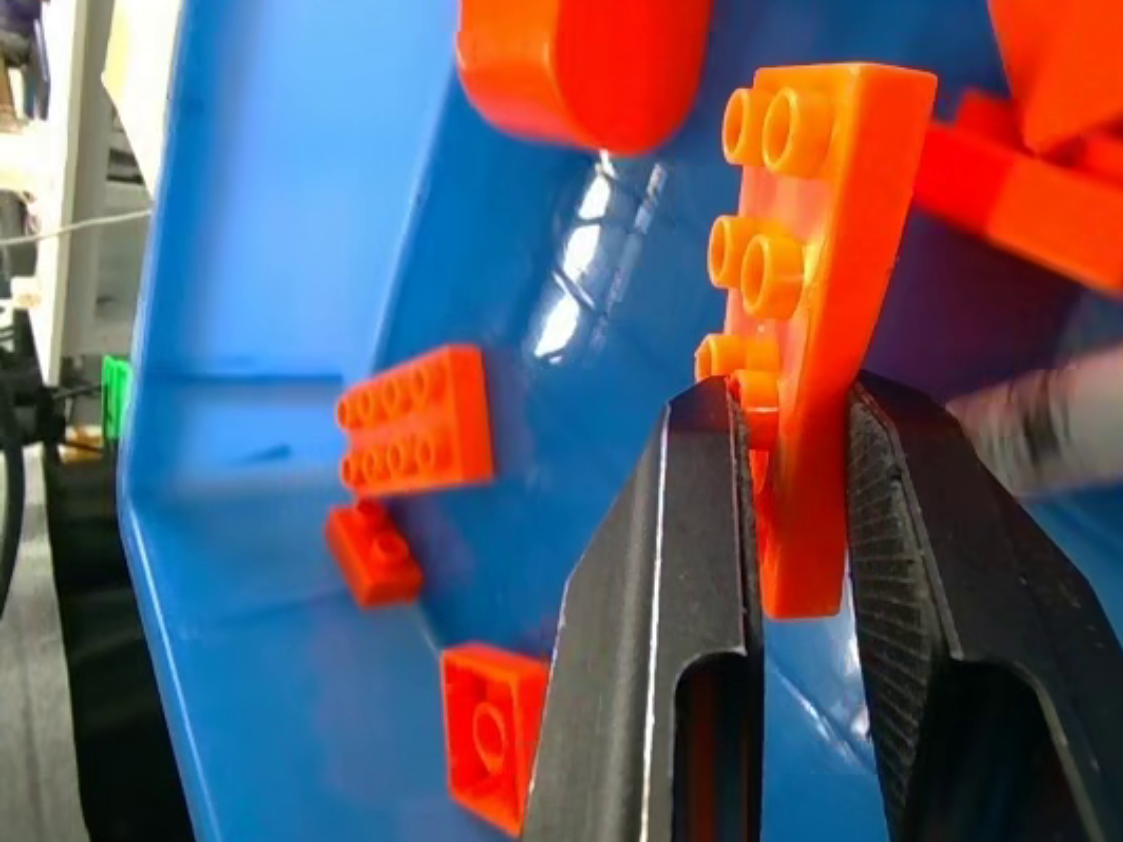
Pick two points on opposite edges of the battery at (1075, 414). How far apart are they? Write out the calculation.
Real size: about 1.4 cm
Opposite edges: (1059, 366), (1099, 486)
Size in pixels = sqrt((1099 - 1059)^2 + (486 - 366)^2) = 126 px
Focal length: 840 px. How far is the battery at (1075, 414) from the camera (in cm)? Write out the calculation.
Distance from the camera = focal length * real size / size in pixels = 840 * 1.4 / 126 = 9.3 cm
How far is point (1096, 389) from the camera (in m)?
0.091
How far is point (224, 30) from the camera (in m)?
0.180
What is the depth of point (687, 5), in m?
0.149
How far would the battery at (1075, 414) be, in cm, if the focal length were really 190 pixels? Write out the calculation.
Distance from the camera = focal length * real size / size in pixels = 190 * 1.4 / 126 = 2.1 cm
